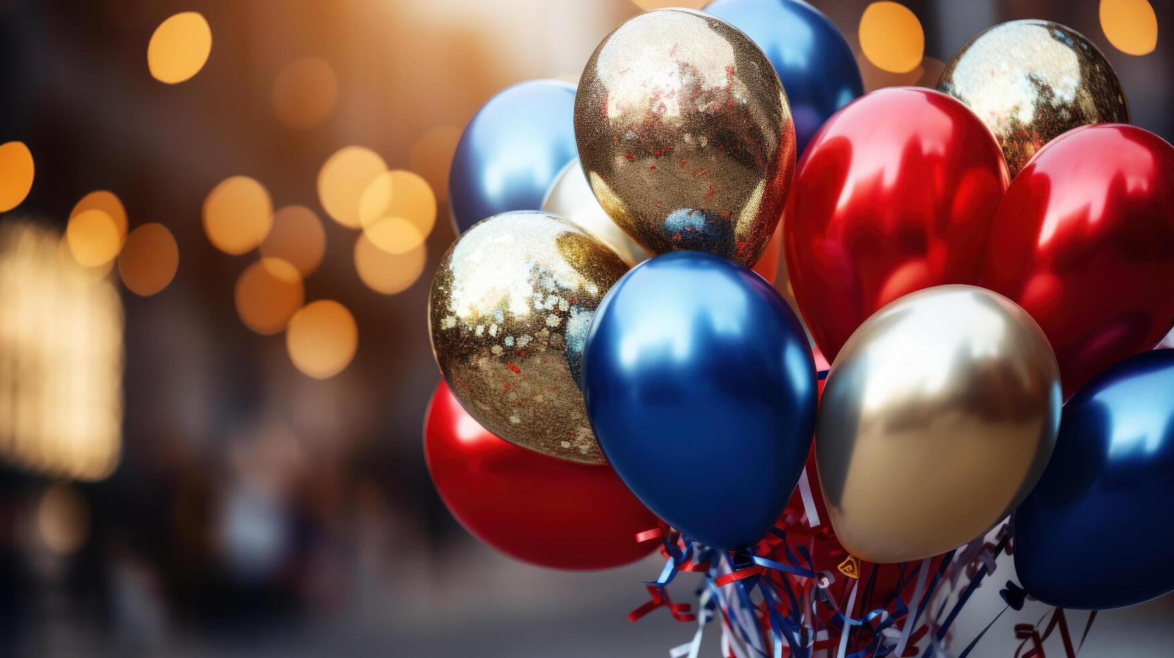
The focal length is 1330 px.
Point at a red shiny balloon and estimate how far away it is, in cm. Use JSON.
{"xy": [889, 207], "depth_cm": 145.6}
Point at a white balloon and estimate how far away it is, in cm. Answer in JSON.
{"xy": [589, 211], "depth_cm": 171.7}
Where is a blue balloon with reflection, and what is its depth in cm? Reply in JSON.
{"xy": [702, 395], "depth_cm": 135.2}
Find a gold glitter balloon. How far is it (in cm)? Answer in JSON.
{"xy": [686, 134], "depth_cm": 144.1}
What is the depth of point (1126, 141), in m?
1.445
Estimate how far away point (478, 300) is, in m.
1.530
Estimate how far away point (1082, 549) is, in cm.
142.3
